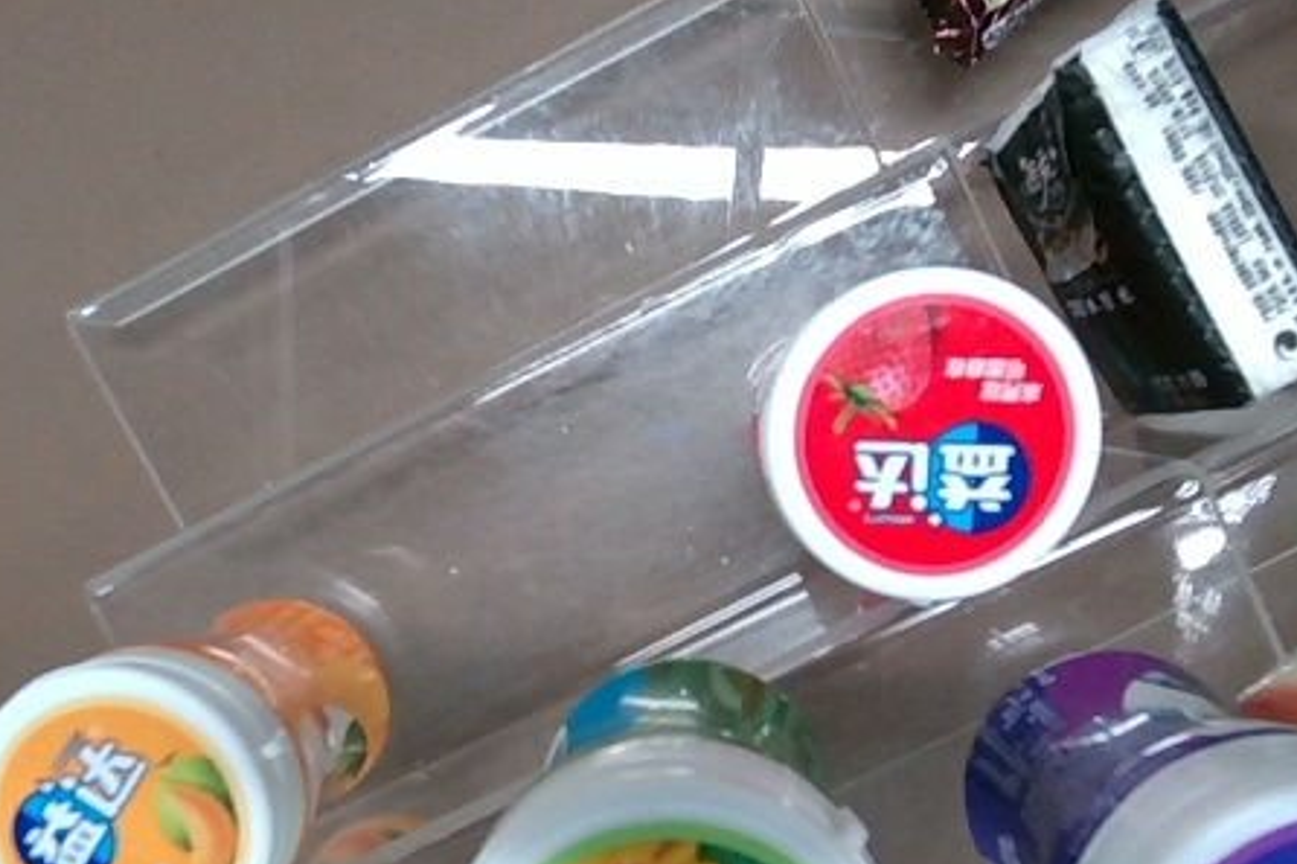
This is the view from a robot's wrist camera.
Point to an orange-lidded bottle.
column 135, row 807
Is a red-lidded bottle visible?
Yes.
